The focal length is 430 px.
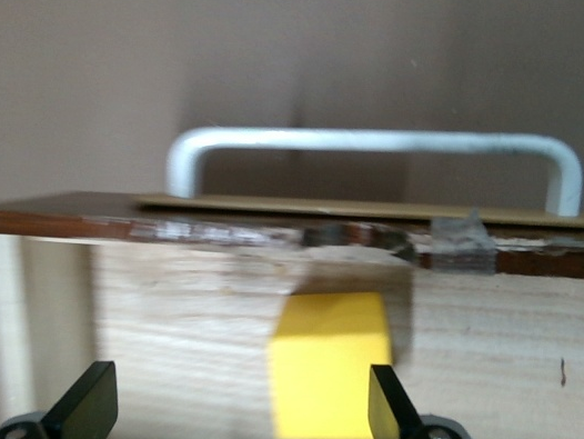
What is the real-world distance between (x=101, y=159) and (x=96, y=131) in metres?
0.023

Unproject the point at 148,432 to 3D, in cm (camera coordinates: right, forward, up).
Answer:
(-8.8, 25.9, -13.1)

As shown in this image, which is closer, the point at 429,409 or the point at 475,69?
the point at 429,409

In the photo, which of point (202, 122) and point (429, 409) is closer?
point (429, 409)

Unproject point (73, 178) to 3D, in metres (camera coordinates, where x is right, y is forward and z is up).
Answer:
(-0.188, 0.362, 0.035)

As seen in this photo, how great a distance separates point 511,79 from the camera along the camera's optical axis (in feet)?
0.969

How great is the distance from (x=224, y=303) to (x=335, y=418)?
0.270ft

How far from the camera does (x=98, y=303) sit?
242 millimetres

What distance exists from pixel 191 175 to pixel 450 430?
0.143 metres

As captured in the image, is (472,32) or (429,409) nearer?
(429,409)

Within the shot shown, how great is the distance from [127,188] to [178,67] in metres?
0.109

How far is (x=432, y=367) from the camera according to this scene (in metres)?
0.225

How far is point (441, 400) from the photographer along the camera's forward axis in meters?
0.228

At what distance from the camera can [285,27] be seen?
1.011 ft

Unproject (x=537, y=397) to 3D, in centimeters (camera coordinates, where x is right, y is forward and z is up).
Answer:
(12.4, 22.0, -9.0)

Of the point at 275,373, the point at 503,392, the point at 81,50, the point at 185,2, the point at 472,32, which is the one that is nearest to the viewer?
the point at 275,373

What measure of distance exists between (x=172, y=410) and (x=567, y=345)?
216 millimetres

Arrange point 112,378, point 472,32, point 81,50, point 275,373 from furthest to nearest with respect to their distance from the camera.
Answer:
1. point 81,50
2. point 472,32
3. point 275,373
4. point 112,378

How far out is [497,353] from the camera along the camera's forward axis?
21.8cm

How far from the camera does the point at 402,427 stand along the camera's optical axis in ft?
0.375

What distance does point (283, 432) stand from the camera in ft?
0.632

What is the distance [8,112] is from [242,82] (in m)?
0.209

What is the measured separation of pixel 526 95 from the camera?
0.972ft
